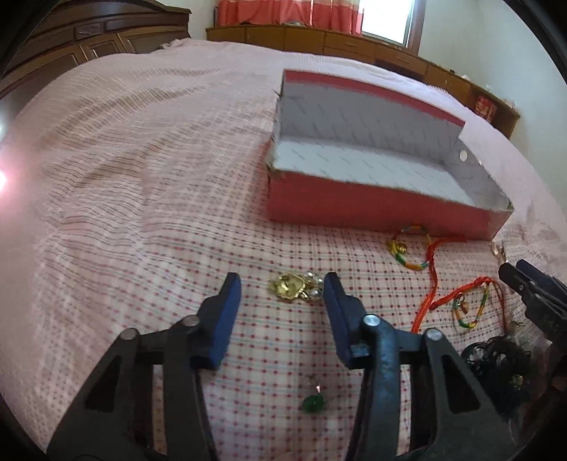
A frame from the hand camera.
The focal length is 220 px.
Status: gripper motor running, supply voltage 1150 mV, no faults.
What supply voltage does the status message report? 1150 mV
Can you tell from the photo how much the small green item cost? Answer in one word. No
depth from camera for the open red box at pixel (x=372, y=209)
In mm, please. 156 mm
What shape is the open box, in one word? Rectangular
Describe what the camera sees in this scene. A dark gripper reaches over a pale patterned cloth on a bed, with a small shiny gold and silver item between its fingers. An open box sits behind it, and colourful bands, a red cord and a black item lie to the right. Wooden furniture and a bright window with a reddish curtain are in the background.
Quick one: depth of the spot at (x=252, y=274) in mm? 133 mm
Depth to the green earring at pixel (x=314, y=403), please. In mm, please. 88 mm
